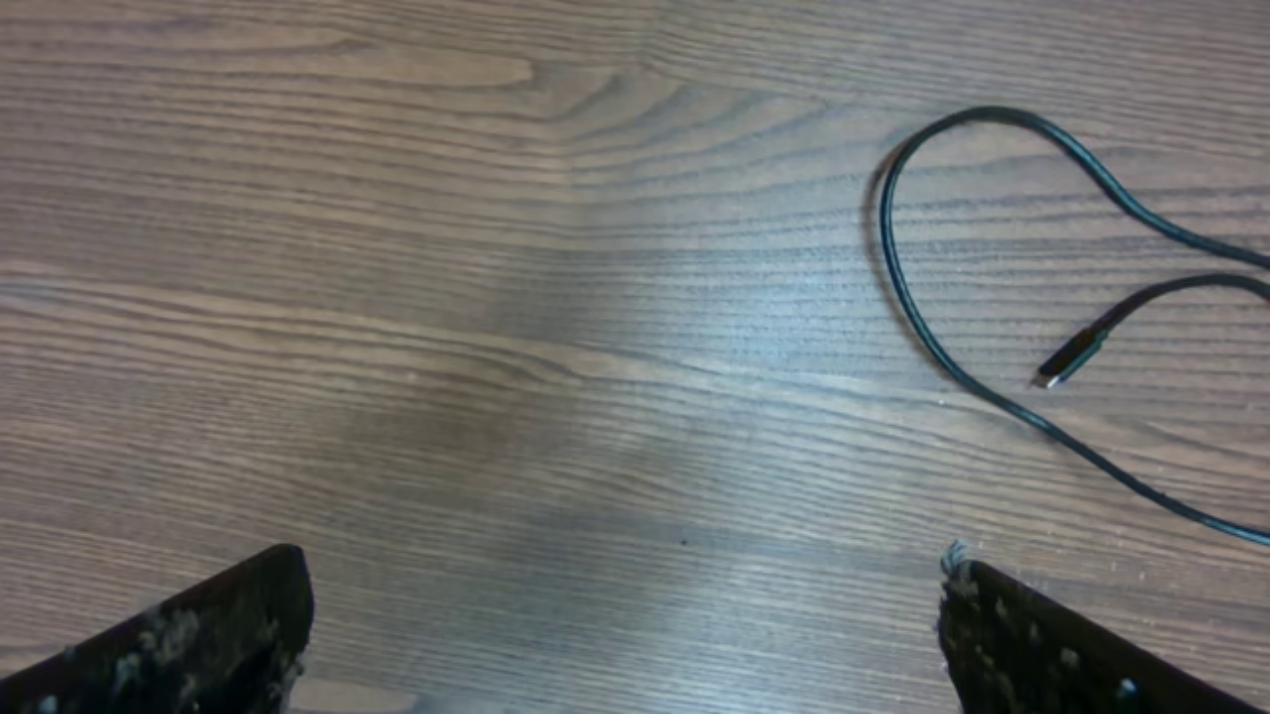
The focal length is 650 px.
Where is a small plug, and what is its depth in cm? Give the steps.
Location: (1082, 346)
Endpoints: (1039, 385), (1101, 330)
Size in pixels = √((1101 - 1039)² + (385 - 330)²) = 83 px
Actual size ≈ 3.6 cm
Depth = focal length × actual size / size in pixels = 650 × 3.6 / 83 = 28.2 cm
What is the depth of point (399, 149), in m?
0.285
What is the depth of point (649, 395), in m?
0.282
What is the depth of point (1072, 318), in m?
0.281
